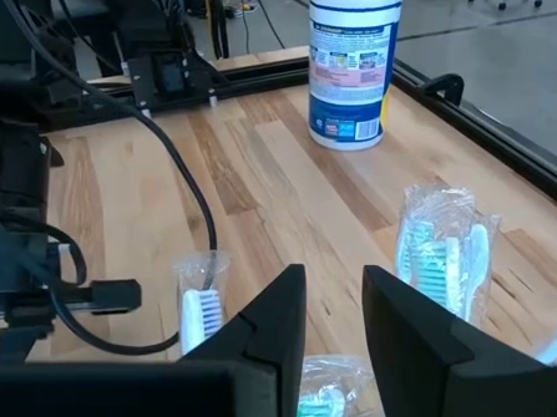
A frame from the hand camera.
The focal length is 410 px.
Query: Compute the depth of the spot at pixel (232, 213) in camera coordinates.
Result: 18.2 inches
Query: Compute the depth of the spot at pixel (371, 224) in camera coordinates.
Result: 17.3 inches
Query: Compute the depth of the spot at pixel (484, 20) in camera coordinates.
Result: 147.9 inches
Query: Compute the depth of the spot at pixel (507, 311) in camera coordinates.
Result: 13.6 inches
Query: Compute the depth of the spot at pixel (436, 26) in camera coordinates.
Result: 145.0 inches
